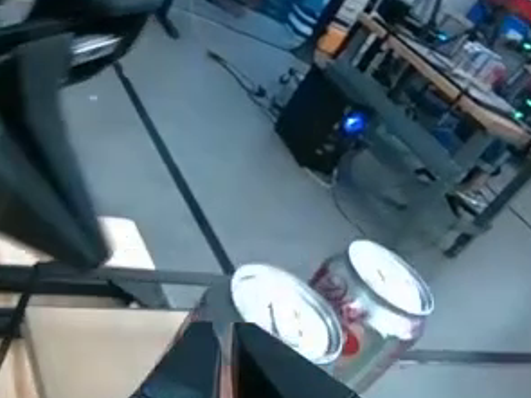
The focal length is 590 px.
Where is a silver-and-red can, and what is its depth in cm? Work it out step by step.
Pixel: (369, 283)
Edges: (319, 268), (402, 351)
Size in pixels = sqrt((402 - 319)^2 + (351 - 268)^2) = 117 px
Real size ≈ 6.0 cm
Depth = focal length * real size / size in pixels = 590 * 6.0 / 117 = 30.3 cm
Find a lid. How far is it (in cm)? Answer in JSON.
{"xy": [278, 303], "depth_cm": 24.8}
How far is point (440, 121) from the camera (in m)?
3.282
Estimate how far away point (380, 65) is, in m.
3.595
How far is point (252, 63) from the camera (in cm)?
434.3
